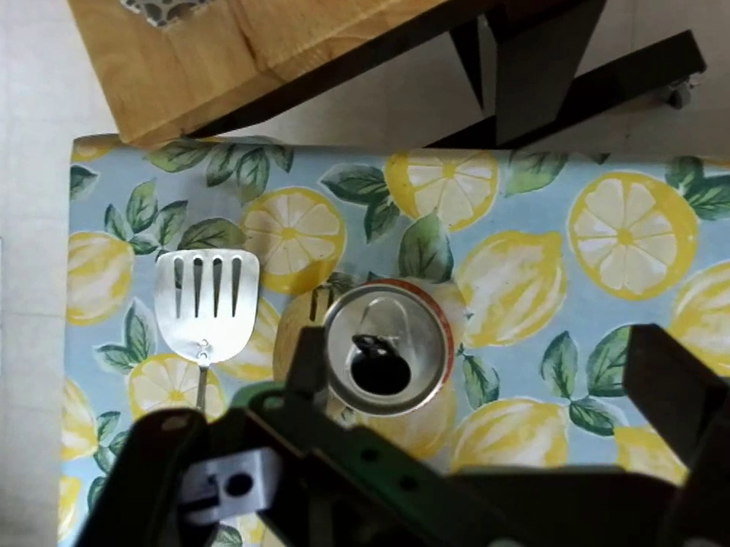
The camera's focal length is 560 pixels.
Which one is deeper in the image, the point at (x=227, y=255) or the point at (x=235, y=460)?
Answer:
The point at (x=227, y=255)
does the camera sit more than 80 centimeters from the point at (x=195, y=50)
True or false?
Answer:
False
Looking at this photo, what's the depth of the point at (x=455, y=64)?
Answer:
110.3 centimeters
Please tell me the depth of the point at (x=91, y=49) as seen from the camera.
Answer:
35.1 centimeters
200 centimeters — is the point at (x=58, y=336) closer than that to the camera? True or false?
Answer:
True
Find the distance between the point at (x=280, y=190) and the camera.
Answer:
39.6 centimeters
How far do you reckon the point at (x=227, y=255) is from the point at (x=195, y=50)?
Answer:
12.8 centimeters
